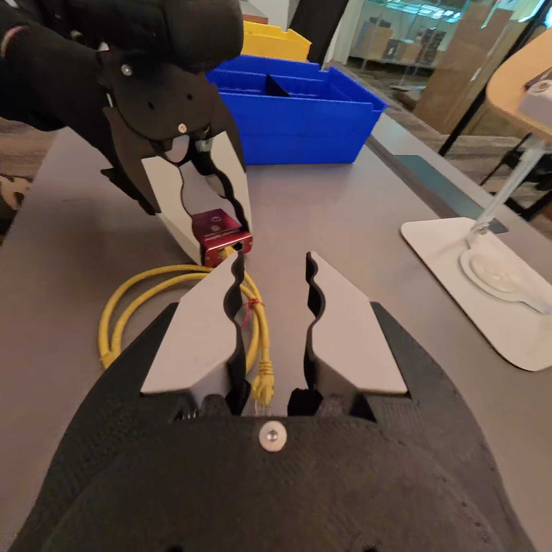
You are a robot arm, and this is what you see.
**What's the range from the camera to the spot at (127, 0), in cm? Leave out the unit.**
10.6

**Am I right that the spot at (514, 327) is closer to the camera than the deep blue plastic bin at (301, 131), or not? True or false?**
true

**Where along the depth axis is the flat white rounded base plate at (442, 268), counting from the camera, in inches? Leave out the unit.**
12.1

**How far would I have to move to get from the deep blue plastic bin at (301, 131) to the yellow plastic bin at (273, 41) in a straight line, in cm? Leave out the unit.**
53.6

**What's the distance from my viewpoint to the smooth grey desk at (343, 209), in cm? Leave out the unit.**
36.0

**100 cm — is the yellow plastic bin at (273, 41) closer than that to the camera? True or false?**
true

